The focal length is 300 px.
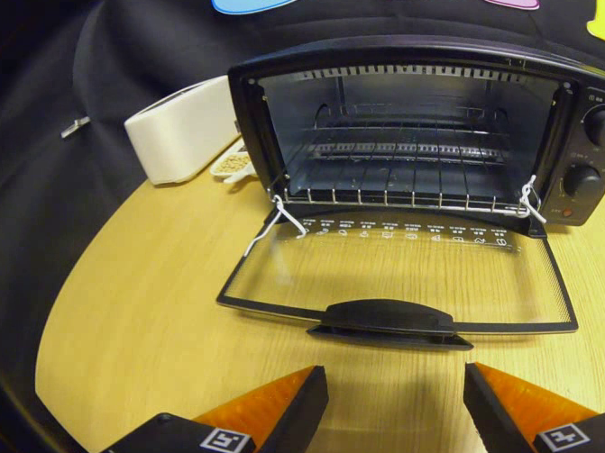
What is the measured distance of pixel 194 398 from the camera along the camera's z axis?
8.14 inches

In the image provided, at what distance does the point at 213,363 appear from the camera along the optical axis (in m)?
0.23

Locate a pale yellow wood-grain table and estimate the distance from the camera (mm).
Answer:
(158, 320), 285 mm

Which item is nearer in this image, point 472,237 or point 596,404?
point 596,404

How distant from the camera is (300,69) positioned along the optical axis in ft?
0.64

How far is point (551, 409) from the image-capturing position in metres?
0.06

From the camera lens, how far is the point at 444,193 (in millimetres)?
241

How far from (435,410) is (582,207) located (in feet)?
0.85

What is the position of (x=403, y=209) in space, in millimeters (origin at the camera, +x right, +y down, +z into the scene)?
(94, -19, 266)

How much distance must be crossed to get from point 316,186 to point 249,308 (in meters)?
0.15

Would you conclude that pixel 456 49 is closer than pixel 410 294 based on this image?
Yes

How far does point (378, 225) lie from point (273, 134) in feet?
0.49

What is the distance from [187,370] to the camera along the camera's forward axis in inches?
9.07

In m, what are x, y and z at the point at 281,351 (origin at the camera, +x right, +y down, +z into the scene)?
(-0.023, 0.114, 0.222)

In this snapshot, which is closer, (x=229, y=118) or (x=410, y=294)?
(x=410, y=294)

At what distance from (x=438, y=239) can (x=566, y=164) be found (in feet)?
0.49

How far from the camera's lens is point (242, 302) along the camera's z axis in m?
0.23

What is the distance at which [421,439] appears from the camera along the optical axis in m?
0.14

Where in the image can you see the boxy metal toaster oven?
(436, 131)
